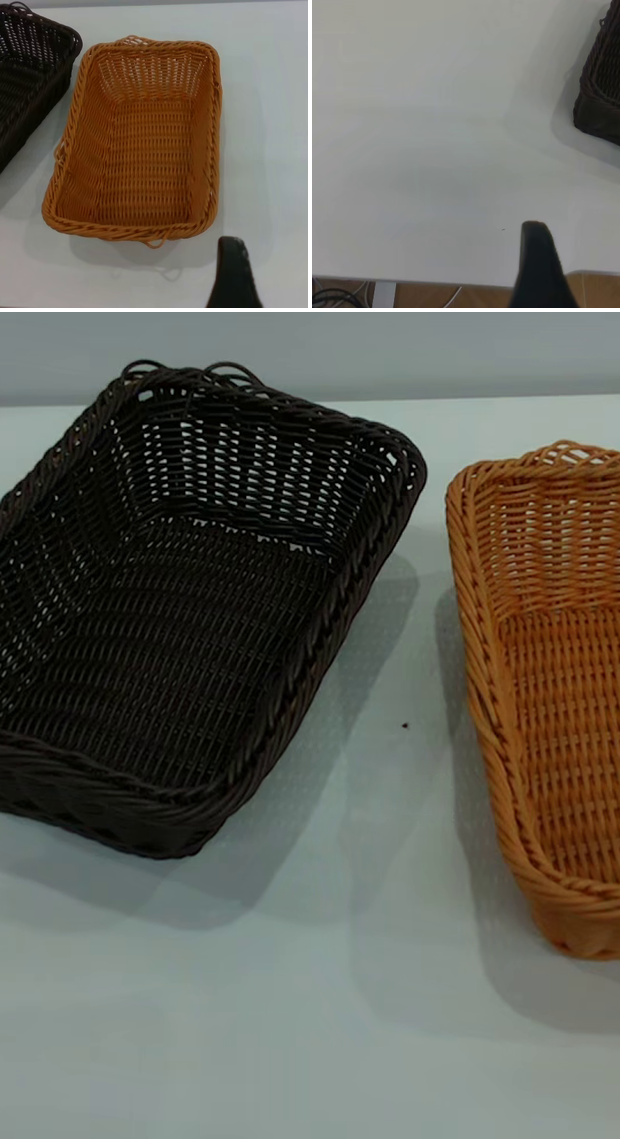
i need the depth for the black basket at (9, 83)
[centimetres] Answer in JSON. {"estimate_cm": 63.8}
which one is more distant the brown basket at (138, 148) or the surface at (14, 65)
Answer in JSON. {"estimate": "surface at (14, 65)"}
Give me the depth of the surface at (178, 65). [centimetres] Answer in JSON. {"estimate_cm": 55.1}
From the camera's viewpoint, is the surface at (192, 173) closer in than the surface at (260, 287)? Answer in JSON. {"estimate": false}
